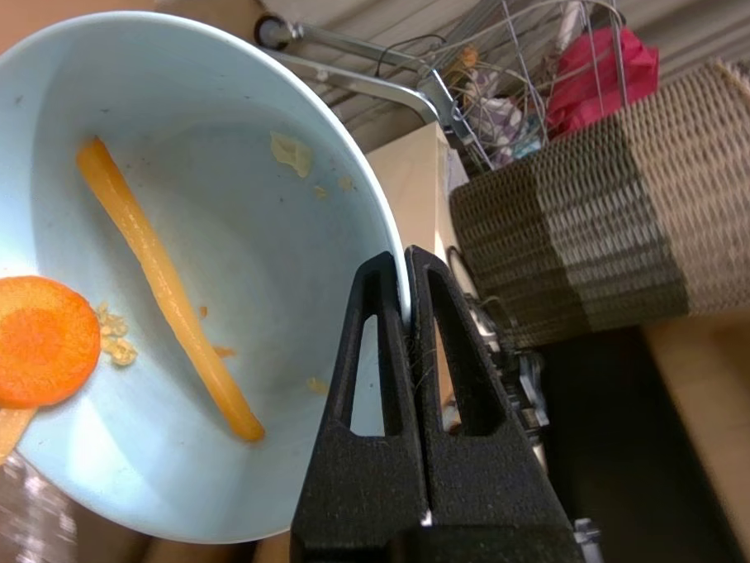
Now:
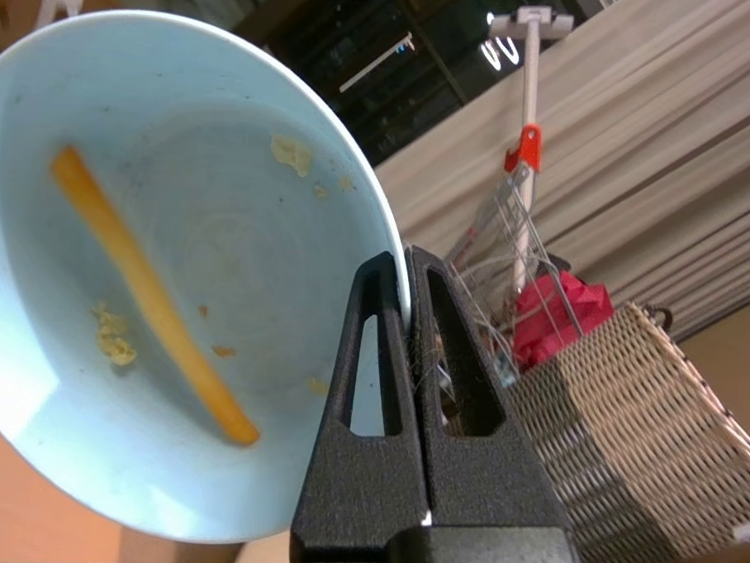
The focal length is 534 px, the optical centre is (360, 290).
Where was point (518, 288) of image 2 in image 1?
[562, 45]
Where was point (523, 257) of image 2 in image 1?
[582, 2]
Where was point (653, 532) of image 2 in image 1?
[677, 291]
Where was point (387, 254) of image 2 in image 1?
on the gripper
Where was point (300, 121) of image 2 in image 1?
moved
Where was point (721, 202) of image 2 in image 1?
out of view
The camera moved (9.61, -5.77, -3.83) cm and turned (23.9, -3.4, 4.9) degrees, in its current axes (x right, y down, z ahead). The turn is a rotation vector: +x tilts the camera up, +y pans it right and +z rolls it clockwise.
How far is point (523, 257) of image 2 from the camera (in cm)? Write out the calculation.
Match in image 1: (582, 2)
Lens distortion: small
Without the rotation = (582, 2) rotated by (-23.9, 3.4, -4.9) degrees = (576, 228)
Disparity in x = 576 - 523 = 53 px
Pixels from centre = 576 - 360 = 216 px
Depth = (focal length * move right - pixels from centre * move ahead) / disparity = (534 * 9.61 - 216 * (-3.83)) / 53 = (5131.74 - (-827.28)) / 53 = 5959.02 / 53 = 112.4 cm
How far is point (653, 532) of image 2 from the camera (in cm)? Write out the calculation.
Match in image 1: (677, 291)
Lens distortion: small
Without the rotation = (677, 291) rotated by (-23.9, 3.4, -4.9) degrees = (760, 499)
Disparity in x = 760 - 653 = 107 px
Pixels from centre = 760 - 360 = 400 px
Depth = (focal length * move right - pixels from centre * move ahead) / disparity = (534 * 9.61 - 400 * (-3.83)) / 107 = (5131.74 - (-1532)) / 107 = 6663.74 / 107 = 62.3 cm
